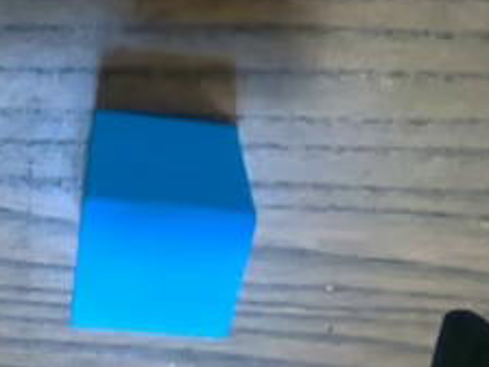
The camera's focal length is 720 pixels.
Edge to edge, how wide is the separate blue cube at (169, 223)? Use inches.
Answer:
1.0 in
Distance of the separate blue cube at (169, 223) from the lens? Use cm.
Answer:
10.5 cm
